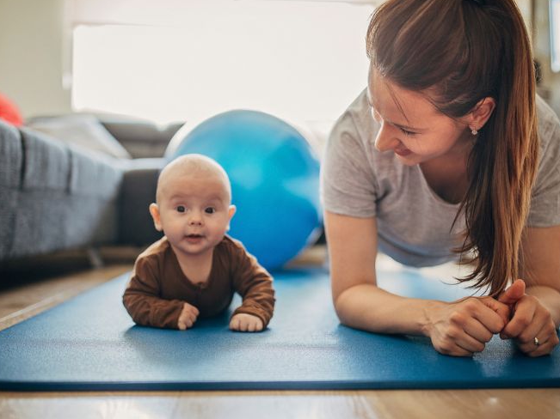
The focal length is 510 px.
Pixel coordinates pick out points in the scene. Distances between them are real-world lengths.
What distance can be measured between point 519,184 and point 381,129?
240mm

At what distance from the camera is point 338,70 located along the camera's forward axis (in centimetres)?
446

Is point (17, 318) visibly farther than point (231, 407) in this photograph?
Yes

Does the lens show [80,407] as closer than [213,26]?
Yes

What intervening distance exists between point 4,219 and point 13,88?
3.13m

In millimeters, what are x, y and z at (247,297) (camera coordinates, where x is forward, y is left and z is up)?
(1130, 72, -196)

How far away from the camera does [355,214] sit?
100cm

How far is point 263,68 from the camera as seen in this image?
442 centimetres

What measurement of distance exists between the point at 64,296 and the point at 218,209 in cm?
80

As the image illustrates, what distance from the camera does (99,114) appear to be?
406cm

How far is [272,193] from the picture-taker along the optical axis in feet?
5.74

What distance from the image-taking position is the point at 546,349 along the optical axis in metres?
0.81

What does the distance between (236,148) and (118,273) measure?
91cm

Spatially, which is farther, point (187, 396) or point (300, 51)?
point (300, 51)

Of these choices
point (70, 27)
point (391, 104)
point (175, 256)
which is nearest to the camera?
point (391, 104)

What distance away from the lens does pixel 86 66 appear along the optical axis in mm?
4303

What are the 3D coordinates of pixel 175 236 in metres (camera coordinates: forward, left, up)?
(1.05, 0.21, -0.06)

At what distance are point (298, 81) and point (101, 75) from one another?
167 cm

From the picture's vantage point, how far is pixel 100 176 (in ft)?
7.62

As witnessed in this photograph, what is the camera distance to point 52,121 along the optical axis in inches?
121

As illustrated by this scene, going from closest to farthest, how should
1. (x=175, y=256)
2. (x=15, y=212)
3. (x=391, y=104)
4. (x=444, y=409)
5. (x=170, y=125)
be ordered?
1. (x=444, y=409)
2. (x=391, y=104)
3. (x=175, y=256)
4. (x=15, y=212)
5. (x=170, y=125)

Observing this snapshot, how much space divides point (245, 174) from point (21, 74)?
3249mm

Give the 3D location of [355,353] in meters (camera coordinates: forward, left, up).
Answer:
(0.84, -0.13, -0.24)
